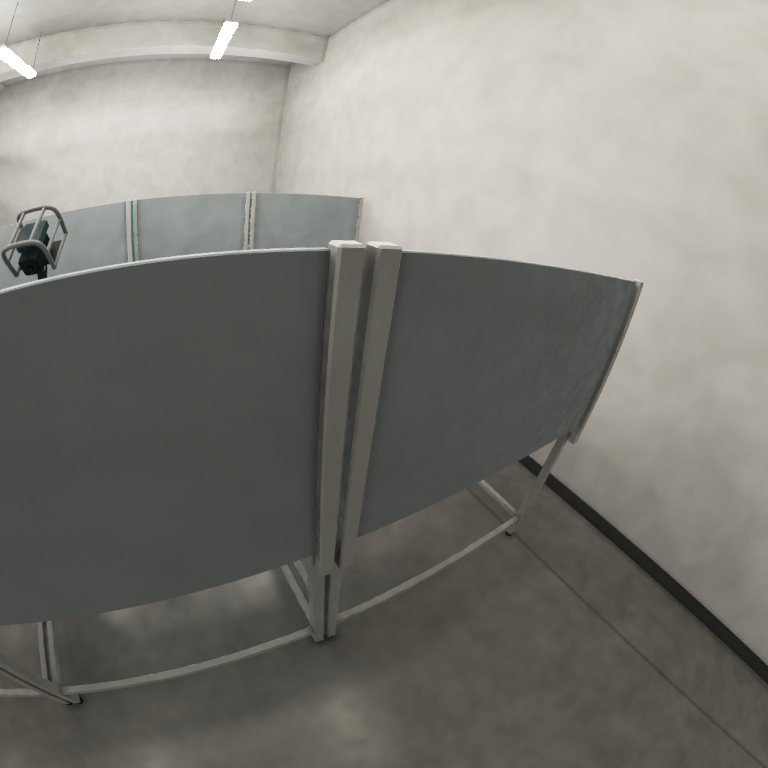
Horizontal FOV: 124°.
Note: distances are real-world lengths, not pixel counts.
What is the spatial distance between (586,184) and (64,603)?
266.7 cm

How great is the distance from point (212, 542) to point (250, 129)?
22.856 ft

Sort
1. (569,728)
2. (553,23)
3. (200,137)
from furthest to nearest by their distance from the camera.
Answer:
(200,137) > (553,23) > (569,728)

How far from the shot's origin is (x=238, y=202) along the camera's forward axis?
2.740 meters

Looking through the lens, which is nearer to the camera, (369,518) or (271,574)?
(369,518)

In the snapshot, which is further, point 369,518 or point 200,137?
point 200,137

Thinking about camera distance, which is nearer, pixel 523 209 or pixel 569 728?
pixel 569 728

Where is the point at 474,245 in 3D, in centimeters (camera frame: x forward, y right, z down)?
(240.1, 66.3, -101.4)

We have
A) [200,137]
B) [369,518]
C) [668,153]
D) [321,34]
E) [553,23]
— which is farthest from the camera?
[200,137]

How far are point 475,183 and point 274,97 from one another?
5357mm

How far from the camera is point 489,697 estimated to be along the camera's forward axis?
1.019 meters

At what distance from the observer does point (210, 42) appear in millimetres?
2672

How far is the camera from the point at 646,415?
5.136 ft

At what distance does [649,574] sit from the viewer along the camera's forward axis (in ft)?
5.059

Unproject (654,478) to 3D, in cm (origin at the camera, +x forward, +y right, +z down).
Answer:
(154.4, 152.9, 53.4)

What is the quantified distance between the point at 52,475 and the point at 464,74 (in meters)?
3.230

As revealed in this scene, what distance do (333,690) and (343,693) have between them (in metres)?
0.041

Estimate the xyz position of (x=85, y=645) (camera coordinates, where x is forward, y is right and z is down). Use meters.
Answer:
(0.831, -1.295, 1.134)

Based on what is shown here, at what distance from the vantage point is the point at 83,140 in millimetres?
3360

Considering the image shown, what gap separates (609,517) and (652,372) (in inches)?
37.61

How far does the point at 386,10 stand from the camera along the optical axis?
92.78 inches

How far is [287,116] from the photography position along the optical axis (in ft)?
16.207

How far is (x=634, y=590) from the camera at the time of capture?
1.460 metres
